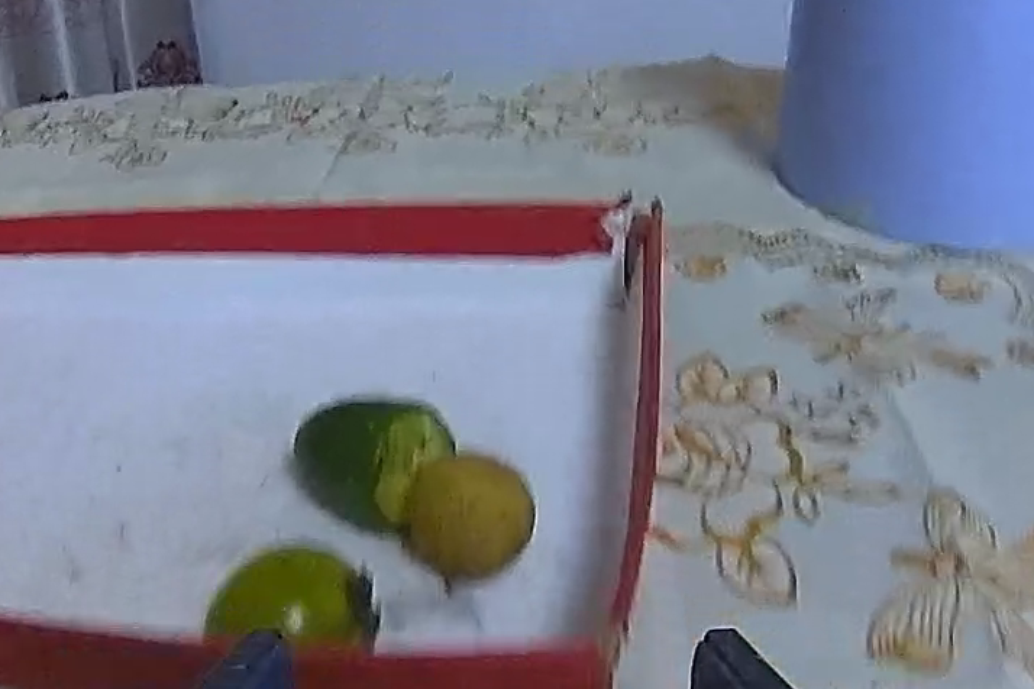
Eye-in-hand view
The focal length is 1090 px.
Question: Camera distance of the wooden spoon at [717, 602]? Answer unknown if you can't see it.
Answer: unknown

Question: Can you tell whether the yellowish fruit at [472, 517] is broader than 0.06 m? Yes or no? Answer unknown if you can't see it.
Answer: No.

Question: Locate a green-yellow fruit and estimate the distance from the camera (metres). Answer unknown if you can't see it.
Answer: [296, 595], 0.202 m

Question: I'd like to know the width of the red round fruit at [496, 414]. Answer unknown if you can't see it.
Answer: unknown

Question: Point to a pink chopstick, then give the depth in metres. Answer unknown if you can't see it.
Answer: unknown

